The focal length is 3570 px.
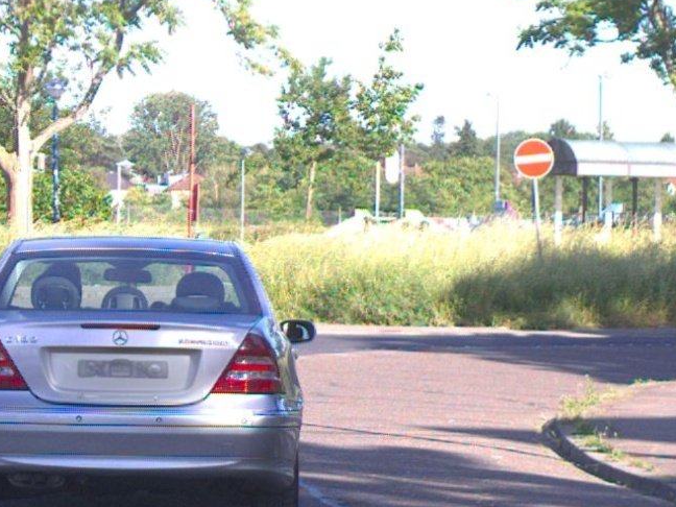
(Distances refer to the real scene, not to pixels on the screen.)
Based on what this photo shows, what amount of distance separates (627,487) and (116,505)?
5843mm

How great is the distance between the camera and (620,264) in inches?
2133

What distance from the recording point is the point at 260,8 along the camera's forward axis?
239ft

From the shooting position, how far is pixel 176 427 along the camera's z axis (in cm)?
1555

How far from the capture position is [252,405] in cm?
1567

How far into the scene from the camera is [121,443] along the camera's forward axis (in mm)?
15569

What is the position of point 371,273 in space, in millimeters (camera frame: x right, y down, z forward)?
(527, 309, 56022)

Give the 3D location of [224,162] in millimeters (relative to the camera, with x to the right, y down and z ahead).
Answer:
(-2307, -1848, 72968)

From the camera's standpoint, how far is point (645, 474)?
74.5ft

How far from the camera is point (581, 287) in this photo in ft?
176

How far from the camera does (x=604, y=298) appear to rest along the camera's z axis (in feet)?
175

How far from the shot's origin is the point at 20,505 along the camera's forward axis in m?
16.4

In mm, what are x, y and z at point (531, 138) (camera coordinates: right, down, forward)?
(2926, -1738, 54556)
